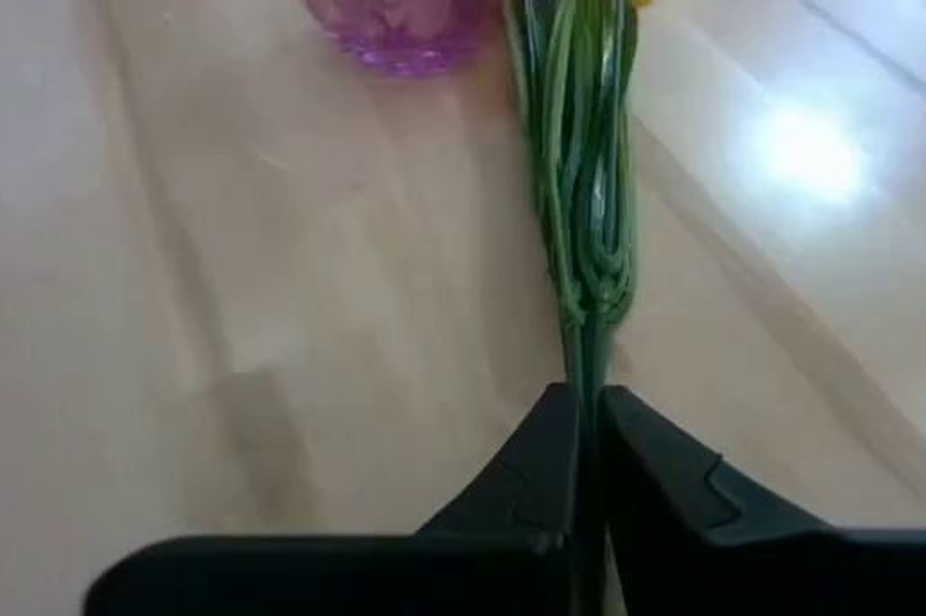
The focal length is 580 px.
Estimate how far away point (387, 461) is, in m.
0.104
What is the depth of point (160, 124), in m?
0.145
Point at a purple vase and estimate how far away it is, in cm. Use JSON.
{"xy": [409, 36], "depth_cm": 14.9}
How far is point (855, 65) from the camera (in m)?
0.182
